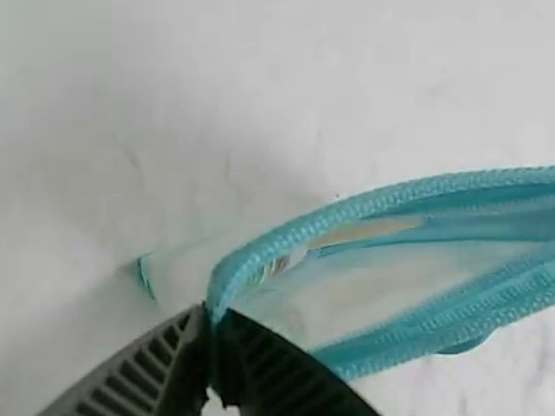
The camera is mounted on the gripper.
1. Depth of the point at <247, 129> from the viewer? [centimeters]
36.8cm
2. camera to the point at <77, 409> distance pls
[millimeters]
96mm
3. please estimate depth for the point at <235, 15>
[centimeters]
39.8cm
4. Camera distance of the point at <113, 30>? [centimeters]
37.8cm
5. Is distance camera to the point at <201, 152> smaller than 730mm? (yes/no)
yes
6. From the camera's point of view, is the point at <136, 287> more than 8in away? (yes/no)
yes
